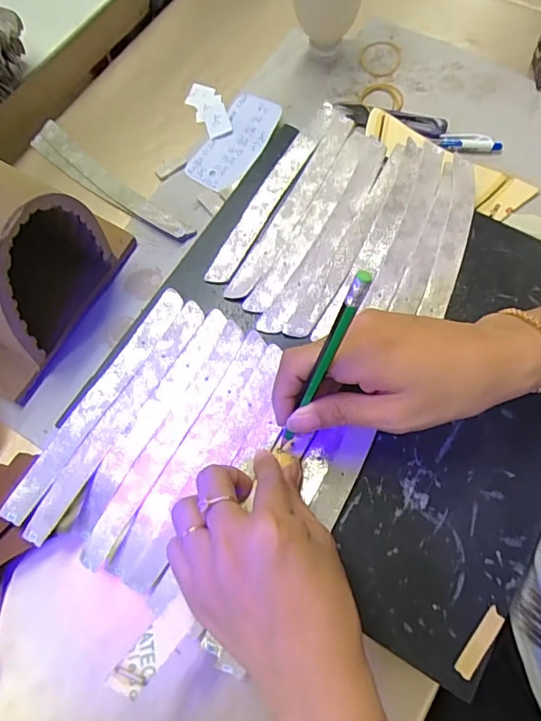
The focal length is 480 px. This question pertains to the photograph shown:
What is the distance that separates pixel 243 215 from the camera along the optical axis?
1.221ft

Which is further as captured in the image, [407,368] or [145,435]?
[145,435]

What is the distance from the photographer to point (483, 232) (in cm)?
36.6

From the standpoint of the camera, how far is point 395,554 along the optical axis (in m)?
0.296

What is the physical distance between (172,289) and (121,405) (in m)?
0.092

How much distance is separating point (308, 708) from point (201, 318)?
239 mm

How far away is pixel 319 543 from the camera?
0.812 feet

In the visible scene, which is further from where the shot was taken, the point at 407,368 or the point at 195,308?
the point at 195,308

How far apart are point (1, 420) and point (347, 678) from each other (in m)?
0.308

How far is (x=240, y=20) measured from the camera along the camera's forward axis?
513 millimetres

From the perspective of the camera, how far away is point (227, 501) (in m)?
0.249

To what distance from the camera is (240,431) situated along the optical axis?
32.0 centimetres

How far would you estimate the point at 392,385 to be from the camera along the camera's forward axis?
0.809 ft

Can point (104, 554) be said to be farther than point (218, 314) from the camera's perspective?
No

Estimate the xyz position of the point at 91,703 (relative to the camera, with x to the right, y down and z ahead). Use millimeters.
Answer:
(-117, 223, 313)

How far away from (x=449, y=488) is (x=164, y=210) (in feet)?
1.058

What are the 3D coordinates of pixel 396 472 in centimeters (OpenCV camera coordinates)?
(8.2, 7.3, 31.2)

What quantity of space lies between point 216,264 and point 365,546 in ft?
0.724

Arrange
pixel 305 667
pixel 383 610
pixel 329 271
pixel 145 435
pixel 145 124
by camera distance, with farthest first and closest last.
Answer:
pixel 145 124 > pixel 329 271 > pixel 145 435 > pixel 383 610 > pixel 305 667

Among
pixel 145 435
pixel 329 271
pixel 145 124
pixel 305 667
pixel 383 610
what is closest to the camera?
pixel 305 667

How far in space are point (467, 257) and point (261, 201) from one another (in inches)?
6.39

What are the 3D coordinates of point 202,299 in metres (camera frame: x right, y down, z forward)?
(-0.050, -0.045, 0.353)

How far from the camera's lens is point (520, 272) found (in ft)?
1.174
